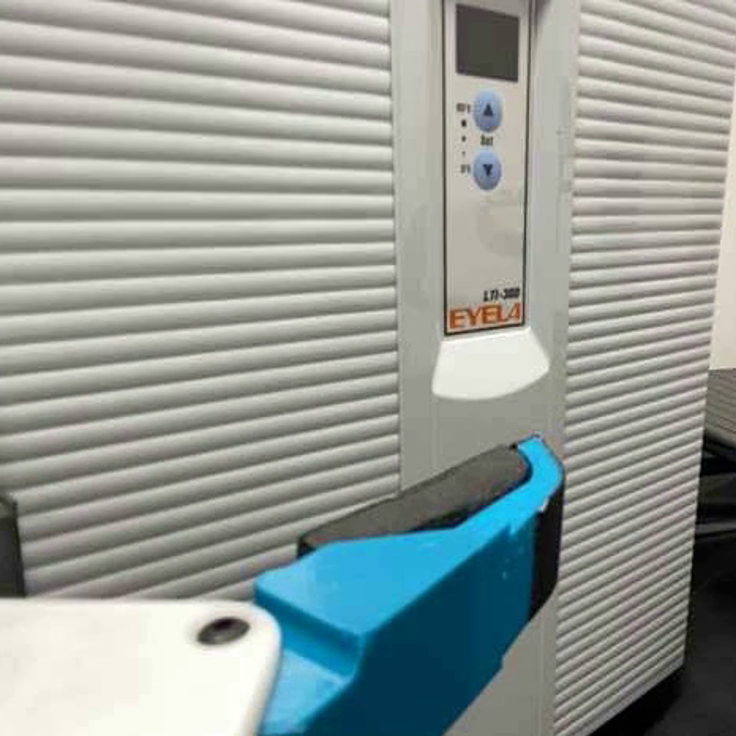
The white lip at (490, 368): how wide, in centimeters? 2.3
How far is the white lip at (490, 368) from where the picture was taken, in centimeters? 25.0
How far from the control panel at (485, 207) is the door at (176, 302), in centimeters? 10.6
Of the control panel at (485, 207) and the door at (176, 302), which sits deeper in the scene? control panel
